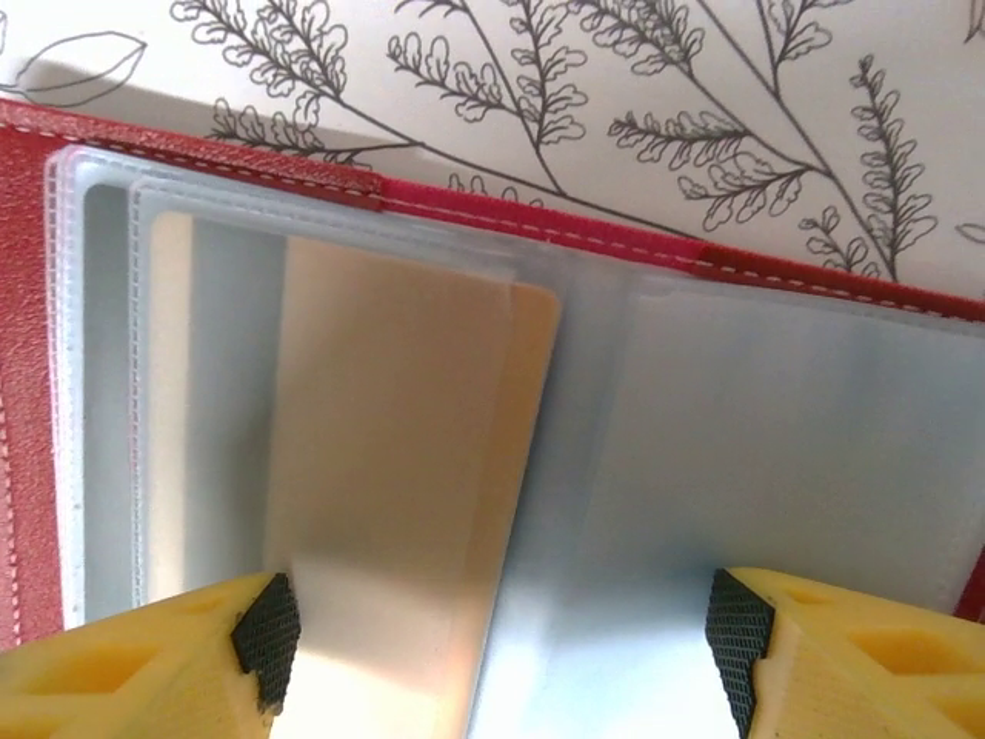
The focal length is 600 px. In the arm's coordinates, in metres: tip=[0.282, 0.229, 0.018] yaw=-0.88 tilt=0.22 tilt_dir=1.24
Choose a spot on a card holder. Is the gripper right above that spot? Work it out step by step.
Card holder: at (23, 385)
Spot straight below the gripper: (504, 598)
Offset right in the picture ≈ -0.072 m
Offset up in the picture ≈ 0.034 m
Picture right, in the arm's axes = (cos(yaw), sin(yaw)) = (cos(-0.88), sin(-0.88)) = (0.637, -0.771)
Picture up, in the arm's axes = (-sin(yaw), cos(yaw)) = (0.771, 0.637)
Move = offset right × picture right + offset up × picture up = -0.072 × (0.637, -0.771) + 0.034 × (0.771, 0.637) = (-0.020, 0.077) m
Target = tip + move = (0.282, 0.229) + (-0.020, 0.077) = (0.262, 0.306) m
Distance to move = √((-0.020)² + 0.077²) = 0.080 m
Lined up (within 0.02 m)? 0.080 ≥ 0.02, so no
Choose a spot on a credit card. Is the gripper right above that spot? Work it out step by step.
Credit card: at (399, 462)
Spot straight below the gripper: (504, 598)
Offset right in the picture ≈ -0.014 m
Offset up in the picture ≈ 0.024 m
Picture right, in the arm's axes = (cos(yaw), sin(yaw)) = (cos(-0.88), sin(-0.88)) = (0.637, -0.771)
Picture up, in the arm's axes = (-sin(yaw), cos(yaw)) = (0.771, 0.637)
Move = offset right × picture right + offset up × picture up = -0.014 × (0.637, -0.771) + 0.024 × (0.771, 0.637) = (0.010, 0.026) m
Target = tip + move = (0.282, 0.229) + (0.010, 0.026) = (0.292, 0.255) m
Distance to move = √(0.010² + 0.026²) = 0.028 m
Lined up (within 0.02 m)? 0.028 ≥ 0.02, so no
